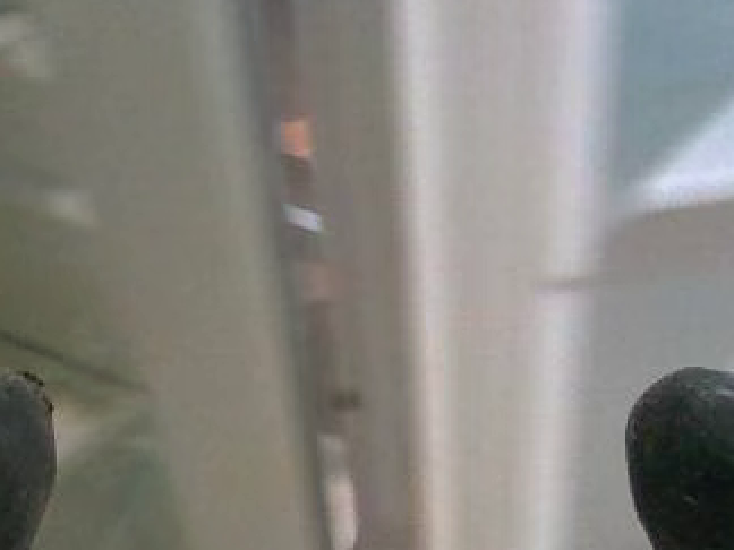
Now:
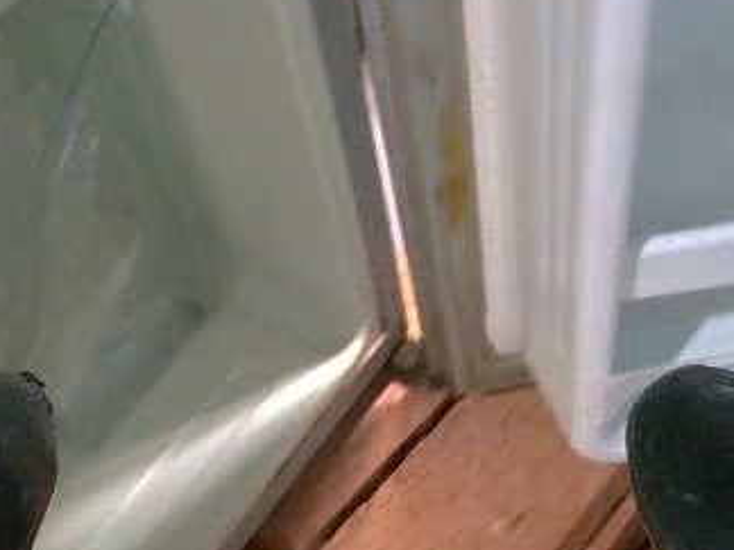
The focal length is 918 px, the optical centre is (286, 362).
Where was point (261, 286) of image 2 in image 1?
out of view
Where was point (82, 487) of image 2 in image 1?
out of view
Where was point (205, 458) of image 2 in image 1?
out of view
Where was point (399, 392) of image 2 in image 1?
out of view
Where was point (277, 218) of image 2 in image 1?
out of view
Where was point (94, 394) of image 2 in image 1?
out of view
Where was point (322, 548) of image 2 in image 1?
out of view
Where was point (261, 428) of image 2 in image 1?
out of view
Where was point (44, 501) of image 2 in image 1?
on the gripper
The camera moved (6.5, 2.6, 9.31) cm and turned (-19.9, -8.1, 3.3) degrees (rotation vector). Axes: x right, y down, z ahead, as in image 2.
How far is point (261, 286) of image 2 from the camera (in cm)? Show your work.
Same point in image 1: out of view, so can't triangulate
Depth by eye ≈ 47.3 cm
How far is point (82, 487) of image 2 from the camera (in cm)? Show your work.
Same point in image 1: out of view, so can't triangulate
Depth by eye ≈ 42.4 cm
